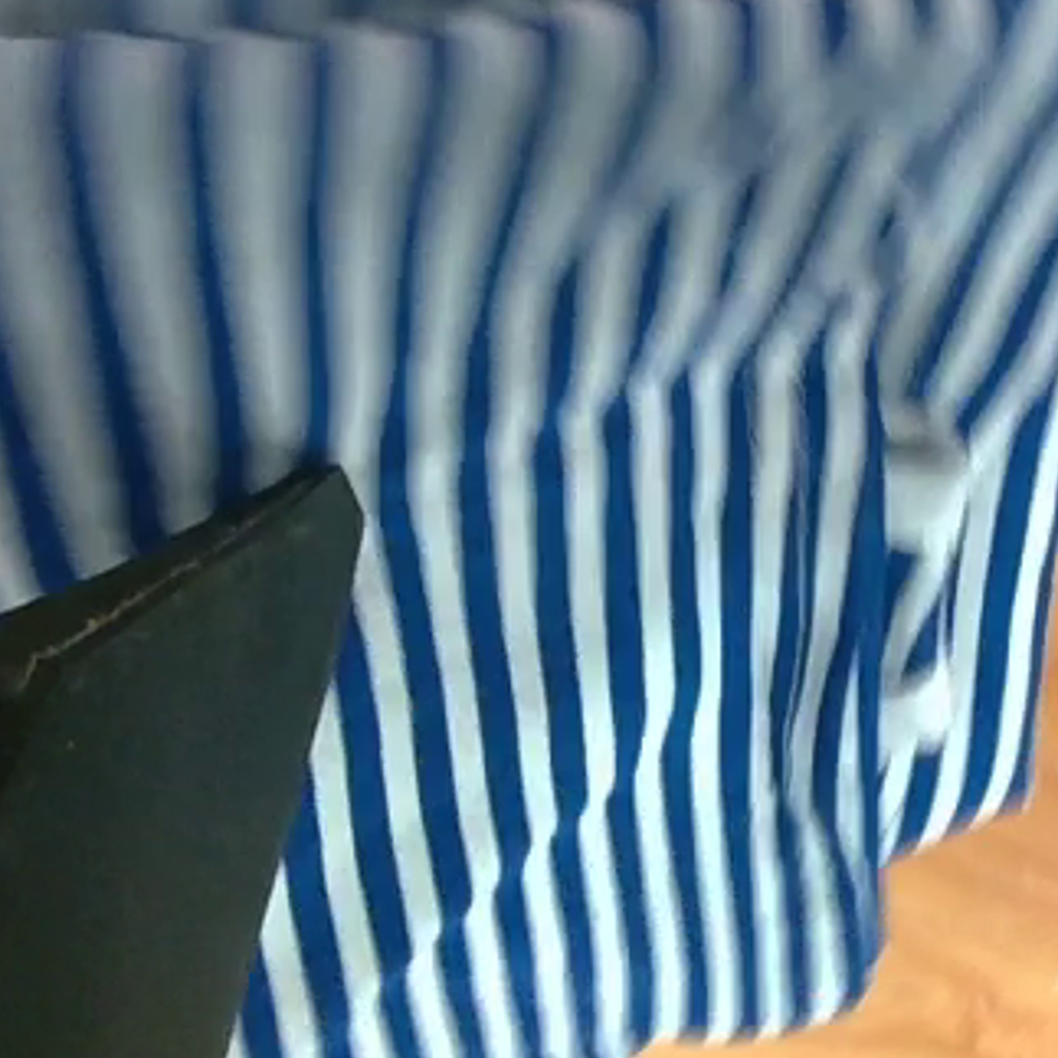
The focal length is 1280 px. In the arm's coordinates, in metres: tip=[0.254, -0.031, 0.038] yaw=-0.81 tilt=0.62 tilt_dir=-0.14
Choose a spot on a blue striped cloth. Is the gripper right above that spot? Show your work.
Blue striped cloth: at (640, 171)
Where the gripper would land: (642, 440)
Offset right in the picture ≈ -0.001 m
Offset up in the picture ≈ 0.037 m
Picture right, in the arm's axes = (cos(yaw), sin(yaw)) = (cos(-0.81), sin(-0.81)) = (0.689, -0.724)
Picture up, in the arm's axes = (-sin(yaw), cos(yaw)) = (0.724, 0.689)
Move = offset right × picture right + offset up × picture up = -0.001 × (0.689, -0.724) + 0.037 × (0.724, 0.689) = (0.026, 0.026) m
Goal = tip + move = (0.254, -0.031) + (0.026, 0.026) = (0.280, -0.005) m
Distance to move = √(0.026² + 0.026²) = 0.037 m
Lined up (within 0.02 m)? 0.037 ≥ 0.02, so no
